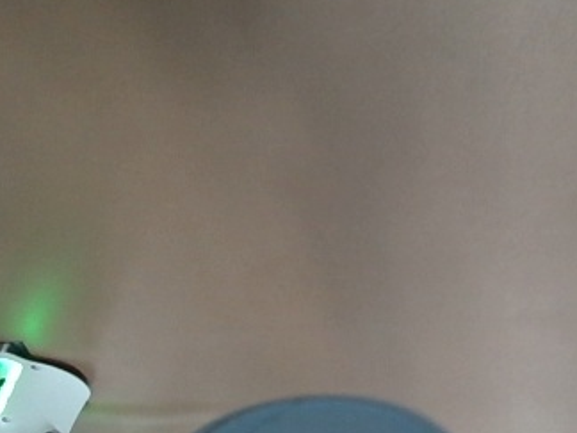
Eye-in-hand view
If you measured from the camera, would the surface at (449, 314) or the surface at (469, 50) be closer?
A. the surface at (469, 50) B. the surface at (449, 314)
A
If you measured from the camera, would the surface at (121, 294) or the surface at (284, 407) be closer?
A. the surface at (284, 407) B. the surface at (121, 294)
A
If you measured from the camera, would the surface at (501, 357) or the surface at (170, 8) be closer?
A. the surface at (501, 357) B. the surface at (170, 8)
B
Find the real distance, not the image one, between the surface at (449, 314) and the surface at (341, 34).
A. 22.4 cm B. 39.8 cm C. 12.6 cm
B
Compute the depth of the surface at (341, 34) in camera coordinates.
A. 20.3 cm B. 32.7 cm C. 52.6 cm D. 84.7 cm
C
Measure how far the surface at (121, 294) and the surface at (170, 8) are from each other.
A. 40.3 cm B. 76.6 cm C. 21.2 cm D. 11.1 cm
A
